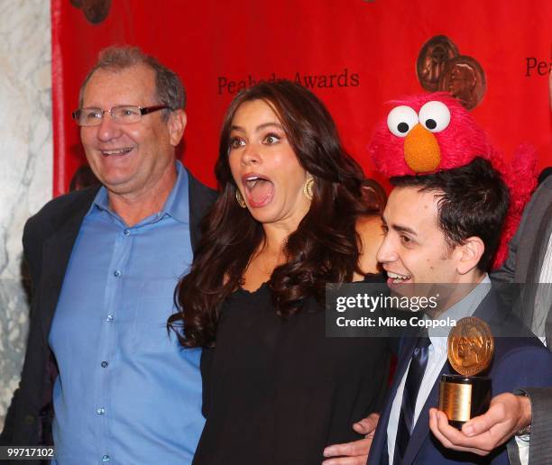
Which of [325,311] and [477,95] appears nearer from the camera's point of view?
[325,311]

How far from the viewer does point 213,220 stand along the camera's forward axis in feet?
9.07

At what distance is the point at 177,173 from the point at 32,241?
23.7 inches

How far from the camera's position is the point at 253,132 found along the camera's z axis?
8.38 feet

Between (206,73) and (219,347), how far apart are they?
175 centimetres

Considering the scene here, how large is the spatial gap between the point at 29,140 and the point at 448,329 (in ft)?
9.37

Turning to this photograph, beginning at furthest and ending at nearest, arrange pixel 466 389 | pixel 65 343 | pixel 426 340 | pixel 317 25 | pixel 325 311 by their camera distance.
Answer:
1. pixel 317 25
2. pixel 65 343
3. pixel 325 311
4. pixel 426 340
5. pixel 466 389

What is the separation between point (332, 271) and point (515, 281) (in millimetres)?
516

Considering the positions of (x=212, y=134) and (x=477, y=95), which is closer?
(x=477, y=95)

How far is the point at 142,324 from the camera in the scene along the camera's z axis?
2.72 meters

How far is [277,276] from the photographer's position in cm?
244

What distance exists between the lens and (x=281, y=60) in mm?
3654

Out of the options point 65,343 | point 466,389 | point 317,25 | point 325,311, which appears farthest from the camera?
point 317,25

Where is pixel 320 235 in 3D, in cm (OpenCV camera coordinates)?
(14, 1, 250)

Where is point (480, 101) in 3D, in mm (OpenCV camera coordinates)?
(801, -514, 3209)

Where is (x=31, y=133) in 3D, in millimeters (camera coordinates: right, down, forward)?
(-1245, -502, 4164)

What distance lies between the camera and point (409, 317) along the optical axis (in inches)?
92.4

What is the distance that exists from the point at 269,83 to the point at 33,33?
2021mm

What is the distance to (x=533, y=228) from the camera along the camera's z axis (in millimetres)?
2264

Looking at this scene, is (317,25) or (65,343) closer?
(65,343)

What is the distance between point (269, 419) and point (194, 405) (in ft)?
1.45

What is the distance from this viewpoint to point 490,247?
196cm

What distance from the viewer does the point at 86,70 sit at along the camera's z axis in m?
4.02
